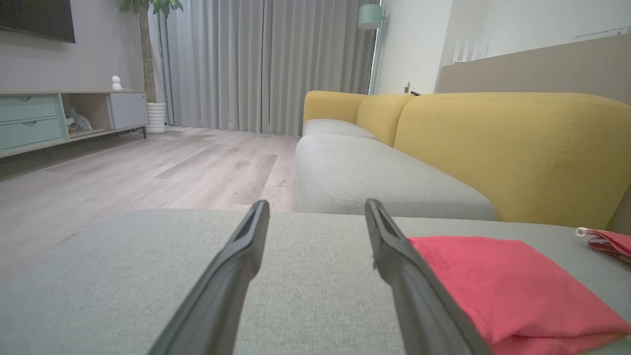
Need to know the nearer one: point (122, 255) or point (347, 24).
Point (122, 255).
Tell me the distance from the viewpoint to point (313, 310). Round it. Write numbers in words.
Twenty-three centimetres.
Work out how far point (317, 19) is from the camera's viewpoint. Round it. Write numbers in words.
Three hundred seventeen centimetres.
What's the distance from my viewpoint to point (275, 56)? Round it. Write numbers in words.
Three hundred twenty-nine centimetres.
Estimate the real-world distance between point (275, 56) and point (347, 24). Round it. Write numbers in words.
One hundred five centimetres.
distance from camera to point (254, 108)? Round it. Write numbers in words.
Three hundred fifty centimetres.
